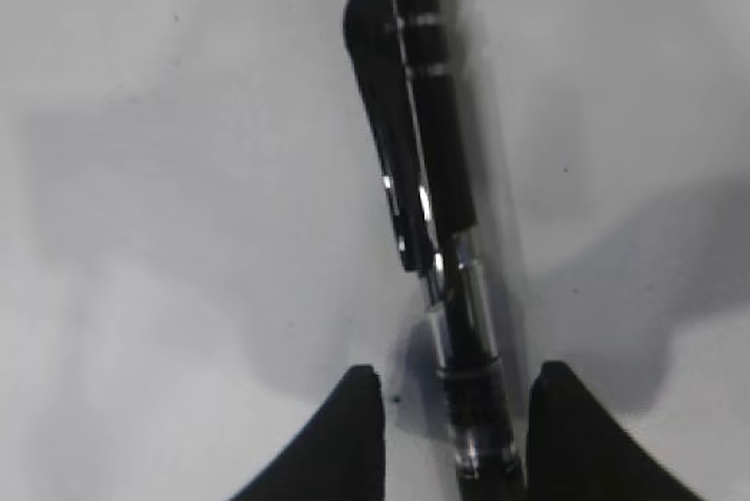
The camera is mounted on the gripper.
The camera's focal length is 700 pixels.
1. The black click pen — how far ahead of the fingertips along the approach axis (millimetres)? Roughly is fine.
Around 13 mm
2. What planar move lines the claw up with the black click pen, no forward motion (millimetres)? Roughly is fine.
9 mm left, 58 mm up
